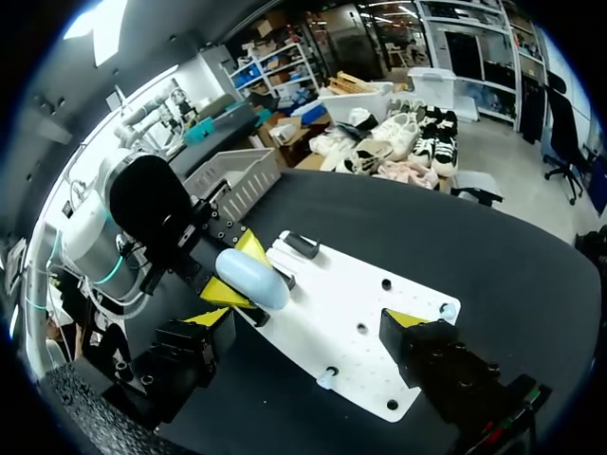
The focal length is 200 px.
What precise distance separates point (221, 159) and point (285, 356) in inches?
26.18

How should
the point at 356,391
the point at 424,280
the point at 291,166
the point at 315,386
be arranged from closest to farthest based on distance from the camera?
the point at 356,391
the point at 315,386
the point at 424,280
the point at 291,166

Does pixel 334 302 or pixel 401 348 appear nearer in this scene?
pixel 401 348

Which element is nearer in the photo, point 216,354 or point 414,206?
point 216,354

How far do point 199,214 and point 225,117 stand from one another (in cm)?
142.7

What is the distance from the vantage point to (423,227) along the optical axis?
26.3cm

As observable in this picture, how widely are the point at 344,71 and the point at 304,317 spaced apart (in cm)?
403.1

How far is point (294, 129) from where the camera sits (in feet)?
5.597

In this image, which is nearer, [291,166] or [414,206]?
[414,206]

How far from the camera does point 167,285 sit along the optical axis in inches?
16.15

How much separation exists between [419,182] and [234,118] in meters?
1.253

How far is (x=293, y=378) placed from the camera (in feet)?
0.667

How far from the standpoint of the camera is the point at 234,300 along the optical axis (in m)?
0.125

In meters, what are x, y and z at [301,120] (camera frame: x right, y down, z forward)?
(-0.068, -1.191, 1.783)

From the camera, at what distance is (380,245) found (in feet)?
0.902

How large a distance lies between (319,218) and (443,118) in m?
0.971

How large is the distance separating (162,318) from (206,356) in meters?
0.434

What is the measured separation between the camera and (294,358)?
214 millimetres

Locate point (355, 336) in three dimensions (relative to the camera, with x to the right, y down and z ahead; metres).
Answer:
(0.055, 0.113, 0.207)

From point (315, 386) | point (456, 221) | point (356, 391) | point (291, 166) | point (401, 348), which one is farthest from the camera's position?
point (291, 166)

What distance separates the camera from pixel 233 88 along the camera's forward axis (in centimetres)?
362.6

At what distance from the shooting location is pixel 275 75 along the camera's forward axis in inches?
111.38

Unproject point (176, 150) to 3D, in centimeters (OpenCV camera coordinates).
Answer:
(-205.2, -137.9, 242.8)
